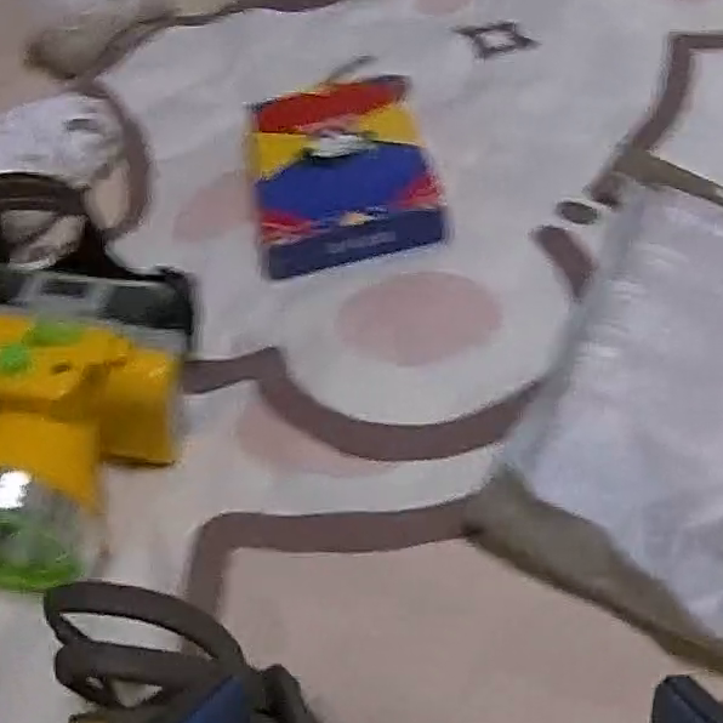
A robot computes the horizontal offset from the silver pouch to the yellow headlamp in image pixels, with x increasing rightward. Is that offset positive or negative?
=> negative
Would a hand coming straight in from the left edge of the frame pass the silver pouch's horizontal position before reaching the yellow headlamp's?
=> no
